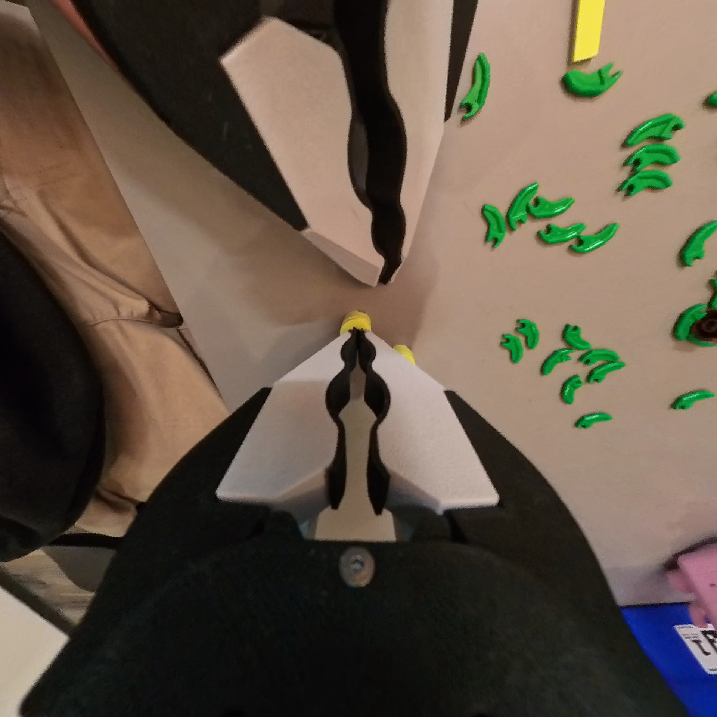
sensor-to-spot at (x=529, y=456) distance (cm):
20
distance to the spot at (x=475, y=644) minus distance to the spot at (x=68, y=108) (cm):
-14
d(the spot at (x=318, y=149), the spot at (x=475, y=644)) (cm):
10
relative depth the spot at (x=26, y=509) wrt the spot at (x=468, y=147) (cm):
5
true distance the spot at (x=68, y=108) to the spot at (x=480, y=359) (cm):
28
